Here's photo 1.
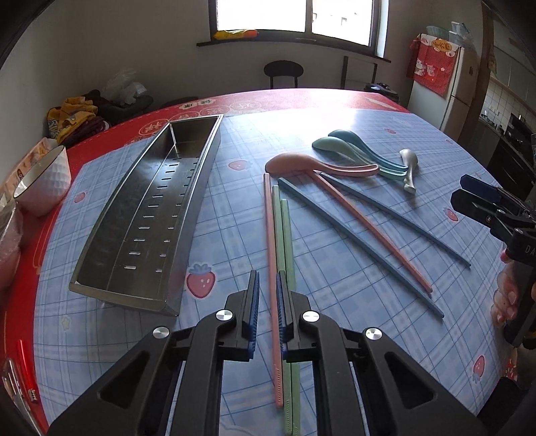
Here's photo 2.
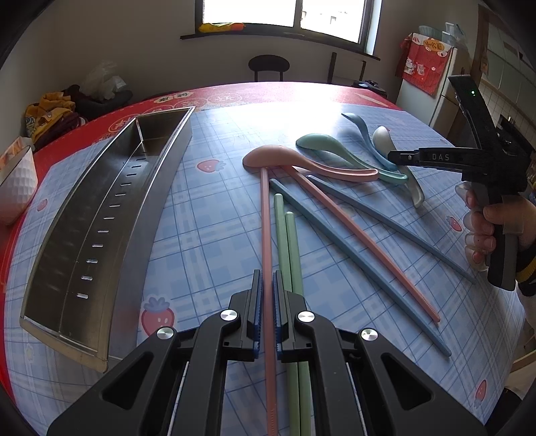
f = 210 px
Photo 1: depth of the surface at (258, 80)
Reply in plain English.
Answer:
The surface at (258, 80) sits about 1.076m away.
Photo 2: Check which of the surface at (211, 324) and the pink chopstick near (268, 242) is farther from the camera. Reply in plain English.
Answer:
The pink chopstick near (268, 242) is further away.
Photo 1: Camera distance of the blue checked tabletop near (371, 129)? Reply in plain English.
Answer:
0.361m.
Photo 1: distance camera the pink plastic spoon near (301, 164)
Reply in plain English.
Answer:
About 0.242m.
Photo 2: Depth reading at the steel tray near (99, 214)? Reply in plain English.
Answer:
Around 0.156m.
